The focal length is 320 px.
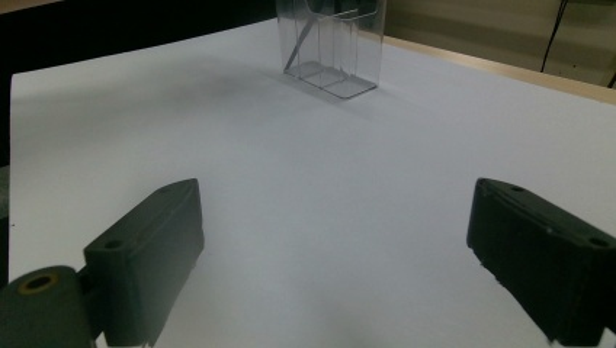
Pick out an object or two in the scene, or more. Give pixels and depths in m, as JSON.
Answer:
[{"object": "organiser", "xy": [330, 44], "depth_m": 0.329}]

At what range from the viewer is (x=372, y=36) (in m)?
0.332

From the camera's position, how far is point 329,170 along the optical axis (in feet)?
0.834

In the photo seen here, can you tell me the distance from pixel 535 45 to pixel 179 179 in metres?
1.458

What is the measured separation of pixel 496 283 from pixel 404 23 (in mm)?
1632

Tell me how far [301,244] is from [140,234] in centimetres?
13.9

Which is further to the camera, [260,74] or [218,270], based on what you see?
[260,74]

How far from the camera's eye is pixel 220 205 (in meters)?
0.230

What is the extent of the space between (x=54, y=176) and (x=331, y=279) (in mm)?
257

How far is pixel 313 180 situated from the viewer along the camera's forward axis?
245 millimetres

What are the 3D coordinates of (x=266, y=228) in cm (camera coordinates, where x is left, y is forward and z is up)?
(2.7, 20.9, -3.6)

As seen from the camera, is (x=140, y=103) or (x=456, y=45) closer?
(x=140, y=103)

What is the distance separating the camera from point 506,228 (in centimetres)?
7.7

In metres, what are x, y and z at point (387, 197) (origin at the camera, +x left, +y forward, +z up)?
(-0.057, 0.226, -0.017)

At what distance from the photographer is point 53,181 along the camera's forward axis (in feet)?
0.867

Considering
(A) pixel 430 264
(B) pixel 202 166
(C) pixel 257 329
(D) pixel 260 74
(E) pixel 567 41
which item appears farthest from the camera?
(E) pixel 567 41

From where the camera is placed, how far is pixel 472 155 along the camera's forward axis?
0.850 ft

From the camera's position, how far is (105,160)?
28.5cm
